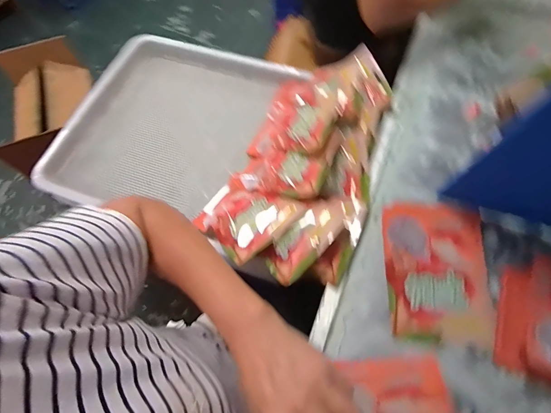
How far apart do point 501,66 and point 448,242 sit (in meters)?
0.488

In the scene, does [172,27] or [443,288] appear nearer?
[443,288]

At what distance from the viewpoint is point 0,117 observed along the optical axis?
5.338ft

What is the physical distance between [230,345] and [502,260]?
1.592 ft

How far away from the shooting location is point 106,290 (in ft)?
0.834

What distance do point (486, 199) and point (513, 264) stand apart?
269 millimetres

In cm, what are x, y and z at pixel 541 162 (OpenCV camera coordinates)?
(59.0, -9.9, 67.1)

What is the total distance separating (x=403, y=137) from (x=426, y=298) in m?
0.328

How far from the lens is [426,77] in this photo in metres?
0.679

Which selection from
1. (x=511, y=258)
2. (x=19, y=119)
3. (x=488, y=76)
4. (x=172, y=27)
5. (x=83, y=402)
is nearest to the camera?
(x=83, y=402)

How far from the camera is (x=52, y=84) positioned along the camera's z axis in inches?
50.20

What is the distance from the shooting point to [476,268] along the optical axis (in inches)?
19.95

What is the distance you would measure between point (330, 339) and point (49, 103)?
149.1 centimetres

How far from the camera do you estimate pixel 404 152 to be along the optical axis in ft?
2.031

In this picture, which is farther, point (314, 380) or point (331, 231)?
point (331, 231)

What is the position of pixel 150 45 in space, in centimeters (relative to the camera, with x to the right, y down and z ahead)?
(-32.7, -42.1, 78.9)

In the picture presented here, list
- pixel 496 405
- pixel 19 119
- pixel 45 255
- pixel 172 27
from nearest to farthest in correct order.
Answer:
pixel 45 255, pixel 496 405, pixel 19 119, pixel 172 27

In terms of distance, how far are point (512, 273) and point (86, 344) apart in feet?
1.940

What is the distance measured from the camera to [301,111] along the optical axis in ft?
1.996

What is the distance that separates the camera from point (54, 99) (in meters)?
1.302

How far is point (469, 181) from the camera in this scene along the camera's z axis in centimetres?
76.7

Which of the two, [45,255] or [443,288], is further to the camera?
[443,288]

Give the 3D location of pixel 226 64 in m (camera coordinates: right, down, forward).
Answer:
(-0.129, -0.376, 0.795)
